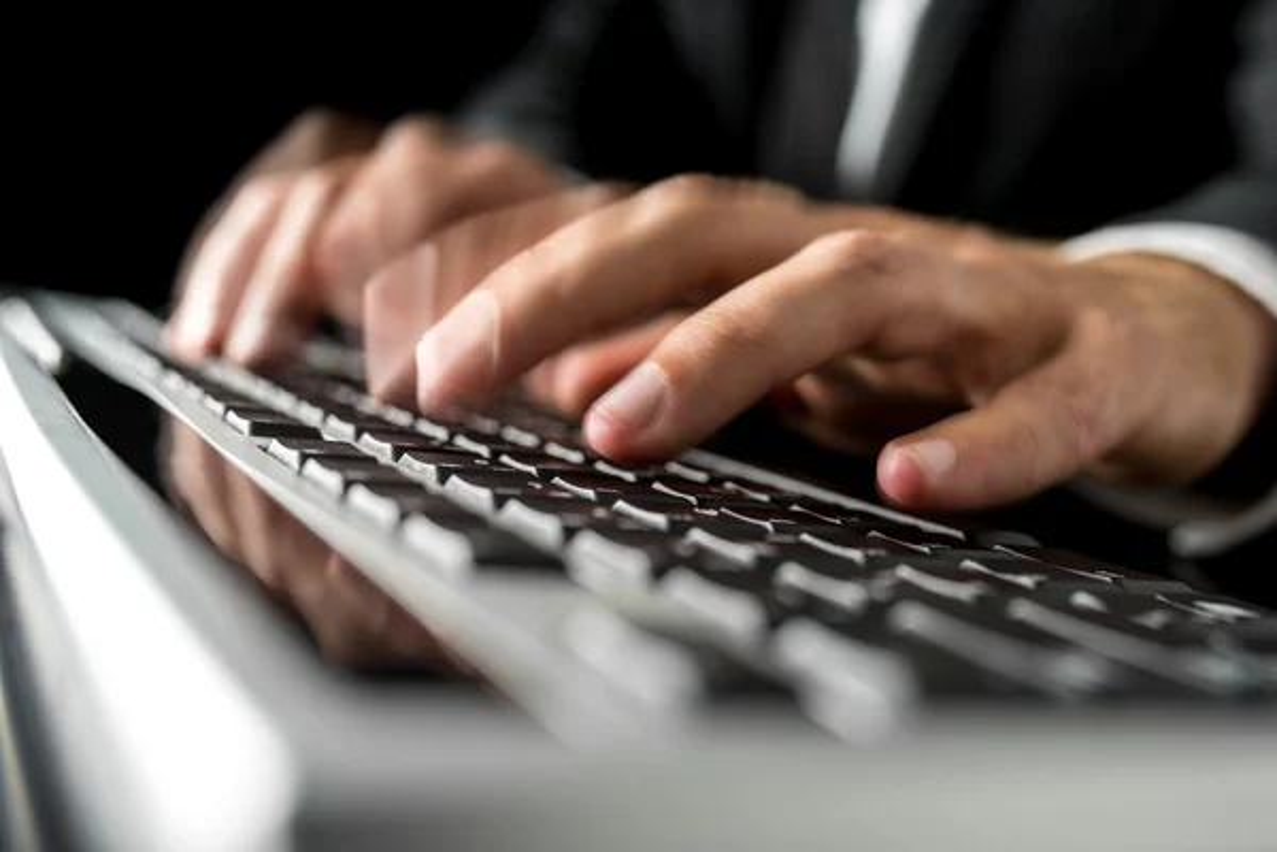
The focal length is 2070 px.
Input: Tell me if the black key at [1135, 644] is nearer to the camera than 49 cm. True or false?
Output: True
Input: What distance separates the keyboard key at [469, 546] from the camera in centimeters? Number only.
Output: 25.9
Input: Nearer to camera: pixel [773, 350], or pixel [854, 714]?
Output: pixel [854, 714]
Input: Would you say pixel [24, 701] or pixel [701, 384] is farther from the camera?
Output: pixel [701, 384]
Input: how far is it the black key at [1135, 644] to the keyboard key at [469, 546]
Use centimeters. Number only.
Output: 8.5
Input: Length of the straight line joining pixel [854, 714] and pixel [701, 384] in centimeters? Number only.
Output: 15.6
